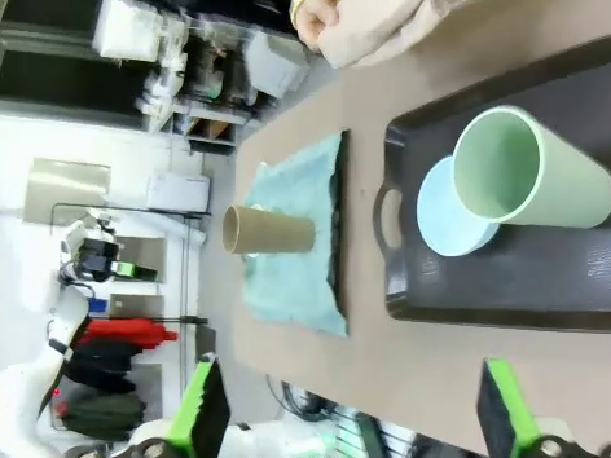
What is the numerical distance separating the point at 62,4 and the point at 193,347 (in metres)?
3.631

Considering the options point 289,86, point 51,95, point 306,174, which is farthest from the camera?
point 51,95

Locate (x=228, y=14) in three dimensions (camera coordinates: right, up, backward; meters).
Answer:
(-0.447, 1.199, -2.432)

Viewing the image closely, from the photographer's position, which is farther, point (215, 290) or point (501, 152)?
point (215, 290)

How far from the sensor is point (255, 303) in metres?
1.048

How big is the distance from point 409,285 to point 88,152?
4054mm

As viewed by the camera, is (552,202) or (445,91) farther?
(445,91)

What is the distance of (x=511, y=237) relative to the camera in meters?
0.487

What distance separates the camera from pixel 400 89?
679 millimetres

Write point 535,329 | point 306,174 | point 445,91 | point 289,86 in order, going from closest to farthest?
point 535,329 → point 445,91 → point 306,174 → point 289,86

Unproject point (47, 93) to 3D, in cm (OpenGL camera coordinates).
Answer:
(-242.8, 127.2, -382.4)

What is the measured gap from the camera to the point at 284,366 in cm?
95.2

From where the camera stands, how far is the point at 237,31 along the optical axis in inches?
139.55

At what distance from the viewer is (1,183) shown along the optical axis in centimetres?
359.8

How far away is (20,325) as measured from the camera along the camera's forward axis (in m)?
3.592

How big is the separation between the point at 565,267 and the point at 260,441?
0.818 meters

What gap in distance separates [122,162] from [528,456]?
4443 mm

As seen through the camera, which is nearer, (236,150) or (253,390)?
(253,390)

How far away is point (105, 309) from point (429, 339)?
12.884ft

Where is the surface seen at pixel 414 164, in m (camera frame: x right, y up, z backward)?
(0.152, 0.090, -0.640)

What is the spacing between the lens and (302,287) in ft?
2.845

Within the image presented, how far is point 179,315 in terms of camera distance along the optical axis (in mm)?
4225

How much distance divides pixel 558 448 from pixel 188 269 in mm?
4381
